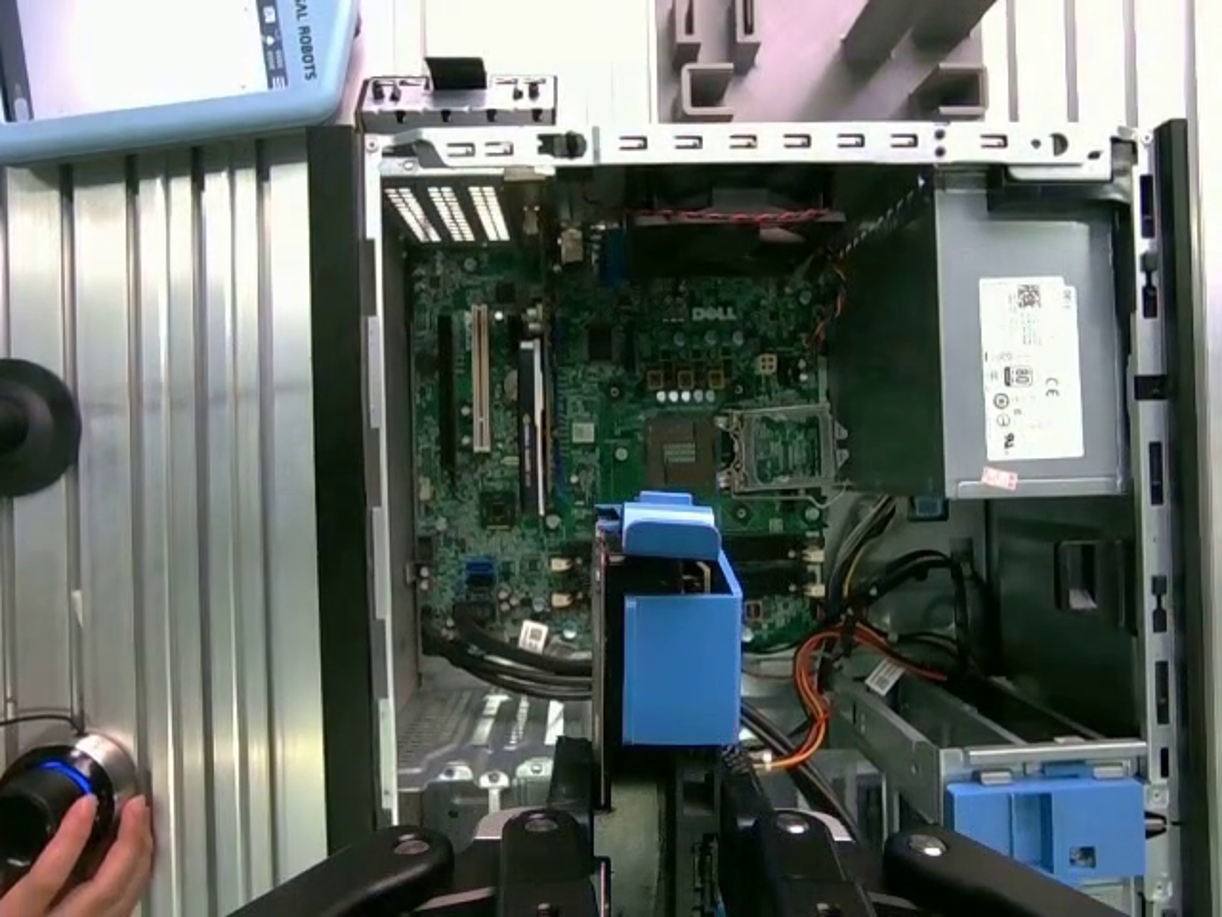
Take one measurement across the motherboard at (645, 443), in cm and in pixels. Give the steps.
Real size: about 24.7 cm
Opposite edges: (414, 448), (836, 440)
Apparent size = sqrt((836 - 414)^2 + (448 - 440)^2) = 422 px
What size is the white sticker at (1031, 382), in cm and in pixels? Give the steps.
Real size: about 7.8 cm
Opposite edges: (1027, 277), (1035, 458)
Apparent size = sqrt((1035 - 1027)^2 + (458 - 277)^2) = 181 px
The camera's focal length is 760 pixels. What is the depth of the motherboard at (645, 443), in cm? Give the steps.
Depth = focal length * real size / apparent size = 760 * 24.7 / 422 = 44.5 cm
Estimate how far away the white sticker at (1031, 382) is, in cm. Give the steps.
Depth = focal length * real size / apparent size = 760 * 7.8 / 181 = 32.8 cm
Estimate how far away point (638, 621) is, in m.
0.129
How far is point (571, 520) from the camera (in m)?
0.451
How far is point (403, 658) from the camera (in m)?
0.421
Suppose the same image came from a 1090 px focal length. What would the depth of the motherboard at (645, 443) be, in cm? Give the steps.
Depth = focal length * real size / apparent size = 1090 * 24.7 / 422 = 63.8 cm
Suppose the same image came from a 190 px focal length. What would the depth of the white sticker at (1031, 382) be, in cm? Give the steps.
Depth = focal length * real size / apparent size = 190 * 7.8 / 181 = 8.2 cm
